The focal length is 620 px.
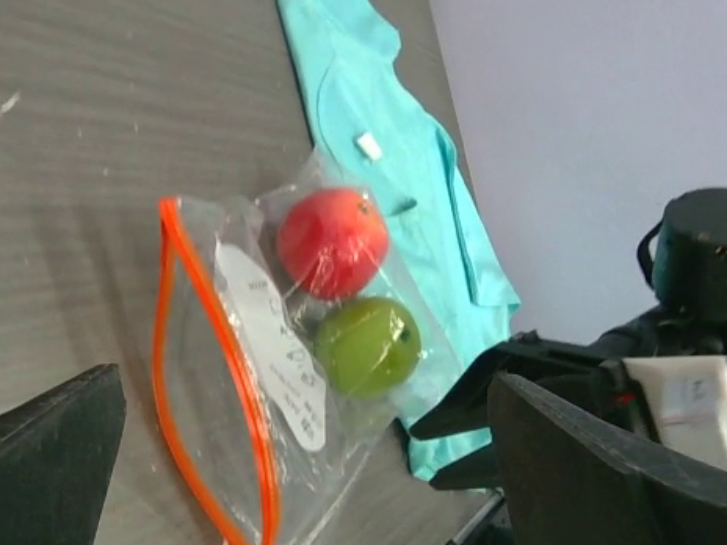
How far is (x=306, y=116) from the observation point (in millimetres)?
545

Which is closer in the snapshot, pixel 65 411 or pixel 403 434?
pixel 65 411

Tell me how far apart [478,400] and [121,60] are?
302 millimetres

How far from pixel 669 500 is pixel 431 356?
41.4 centimetres

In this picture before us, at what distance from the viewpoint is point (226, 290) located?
1.077 ft

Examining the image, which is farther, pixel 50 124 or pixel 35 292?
pixel 50 124

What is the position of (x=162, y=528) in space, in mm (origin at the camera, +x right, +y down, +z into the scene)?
(-109, 139, 318)

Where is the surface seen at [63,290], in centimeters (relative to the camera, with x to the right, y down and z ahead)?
(-15.3, 0.9, 30.2)

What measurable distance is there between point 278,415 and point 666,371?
0.194 m

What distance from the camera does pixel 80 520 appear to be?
113 millimetres

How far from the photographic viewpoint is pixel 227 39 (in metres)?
0.473

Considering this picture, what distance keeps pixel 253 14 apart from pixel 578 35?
0.524m

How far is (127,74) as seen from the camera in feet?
1.232

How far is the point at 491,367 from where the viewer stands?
387 millimetres

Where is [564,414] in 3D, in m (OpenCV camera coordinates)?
(0.036, 0.026, 0.112)

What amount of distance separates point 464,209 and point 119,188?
532 millimetres

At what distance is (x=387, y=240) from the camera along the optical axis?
0.454 metres

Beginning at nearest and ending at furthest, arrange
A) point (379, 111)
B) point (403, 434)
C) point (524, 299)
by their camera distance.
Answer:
point (403, 434)
point (379, 111)
point (524, 299)

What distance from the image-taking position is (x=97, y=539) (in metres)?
0.284

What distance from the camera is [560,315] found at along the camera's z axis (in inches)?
35.04

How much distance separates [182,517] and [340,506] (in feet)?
0.506

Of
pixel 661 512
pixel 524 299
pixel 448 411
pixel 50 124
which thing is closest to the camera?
pixel 661 512

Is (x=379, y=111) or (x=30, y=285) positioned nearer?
(x=30, y=285)
